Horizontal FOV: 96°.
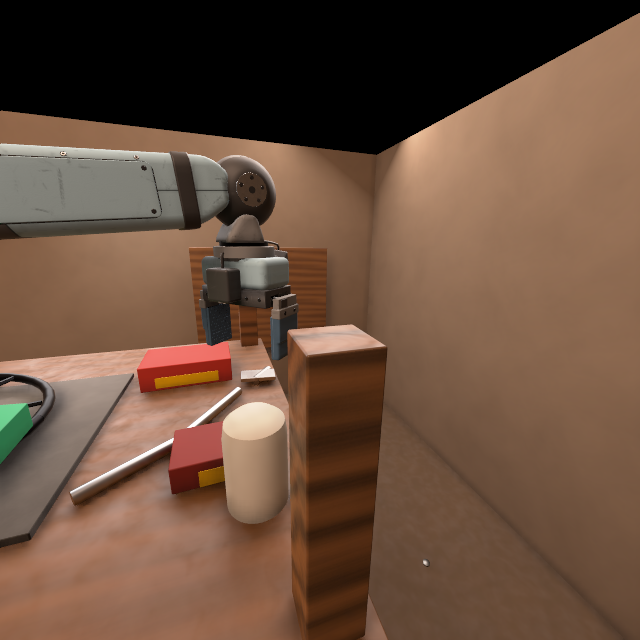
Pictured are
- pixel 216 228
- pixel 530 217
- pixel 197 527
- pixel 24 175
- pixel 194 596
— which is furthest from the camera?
pixel 216 228

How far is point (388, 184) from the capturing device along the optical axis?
1964 millimetres

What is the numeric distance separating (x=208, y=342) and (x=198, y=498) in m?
0.243

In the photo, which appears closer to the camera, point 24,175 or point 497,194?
point 24,175

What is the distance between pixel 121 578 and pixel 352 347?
39.0cm

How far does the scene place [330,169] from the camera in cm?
200.2

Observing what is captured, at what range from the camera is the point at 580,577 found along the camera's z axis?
3.330 ft

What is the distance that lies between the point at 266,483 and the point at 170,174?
372mm

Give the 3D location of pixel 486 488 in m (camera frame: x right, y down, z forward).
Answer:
(0.791, 0.801, 1.372)

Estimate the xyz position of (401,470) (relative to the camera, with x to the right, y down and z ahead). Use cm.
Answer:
(44.3, 81.7, 156.8)

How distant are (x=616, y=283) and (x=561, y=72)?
72.4cm

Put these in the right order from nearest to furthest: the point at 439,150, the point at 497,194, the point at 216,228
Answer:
the point at 497,194 < the point at 439,150 < the point at 216,228

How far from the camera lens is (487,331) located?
1304 mm

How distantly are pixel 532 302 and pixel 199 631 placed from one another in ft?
4.251

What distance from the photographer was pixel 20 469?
18.21 inches

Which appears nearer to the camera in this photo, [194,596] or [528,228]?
[194,596]

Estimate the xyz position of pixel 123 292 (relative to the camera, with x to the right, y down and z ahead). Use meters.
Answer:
(-1.221, -0.171, 1.794)

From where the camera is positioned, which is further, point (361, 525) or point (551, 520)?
point (551, 520)

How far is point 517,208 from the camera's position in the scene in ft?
3.716

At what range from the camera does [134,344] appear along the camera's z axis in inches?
74.33

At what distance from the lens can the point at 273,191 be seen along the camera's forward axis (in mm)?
318

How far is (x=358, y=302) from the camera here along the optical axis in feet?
7.662

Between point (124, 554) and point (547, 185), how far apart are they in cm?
145.9
